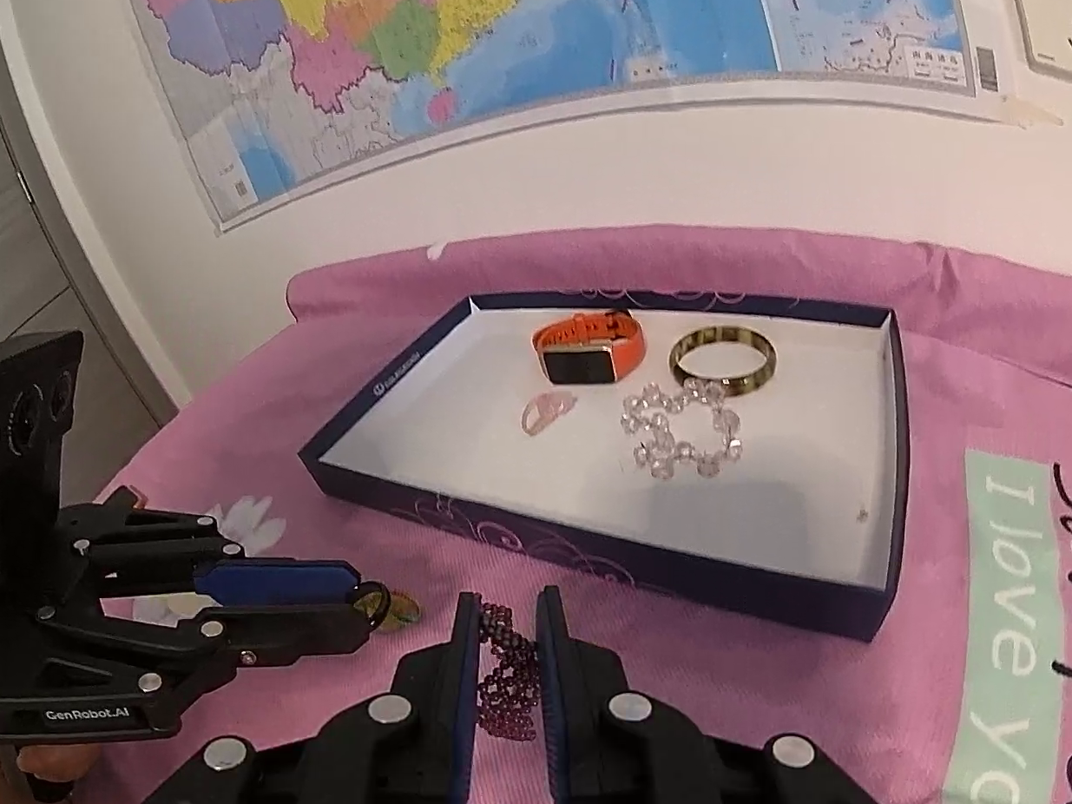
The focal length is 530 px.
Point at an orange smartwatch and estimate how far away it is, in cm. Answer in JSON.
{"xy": [585, 347], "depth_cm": 29.0}
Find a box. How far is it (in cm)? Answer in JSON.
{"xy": [797, 532], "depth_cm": 19.0}
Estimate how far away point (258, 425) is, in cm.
41.7
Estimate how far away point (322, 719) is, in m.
0.195
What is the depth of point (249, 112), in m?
0.483
